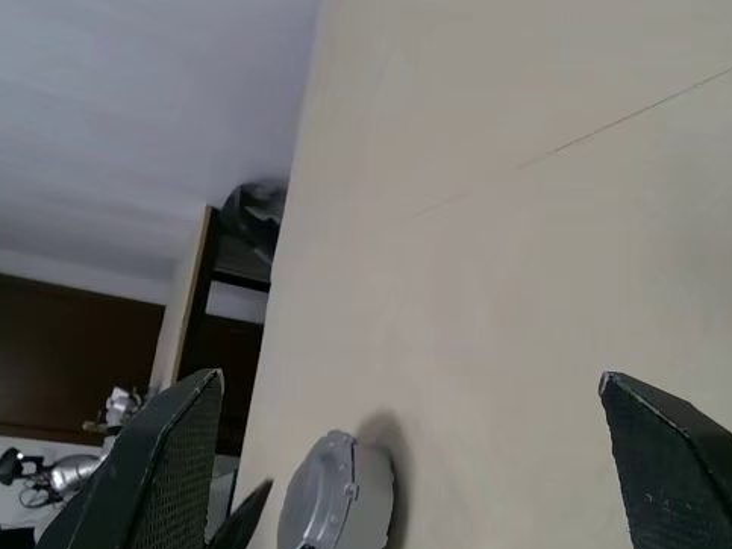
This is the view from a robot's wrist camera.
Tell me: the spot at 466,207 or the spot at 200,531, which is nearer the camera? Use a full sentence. Of the spot at 466,207 and the spot at 200,531, the lower depth value goes to the spot at 200,531.
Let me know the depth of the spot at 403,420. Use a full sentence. Looking through the camera, the spot at 403,420 is about 308 mm away.
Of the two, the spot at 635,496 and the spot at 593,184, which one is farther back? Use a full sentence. Comparing how far the spot at 635,496 and the spot at 593,184 are from the camera, the farther is the spot at 593,184.
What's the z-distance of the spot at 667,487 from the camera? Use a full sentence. Relative to the camera, the spot at 667,487 sits at a depth of 79 mm.
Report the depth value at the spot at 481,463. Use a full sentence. The camera is separated from the spot at 481,463 by 241 mm.
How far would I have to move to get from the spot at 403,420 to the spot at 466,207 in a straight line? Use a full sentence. From the spot at 403,420 to the spot at 466,207 it is 115 mm.
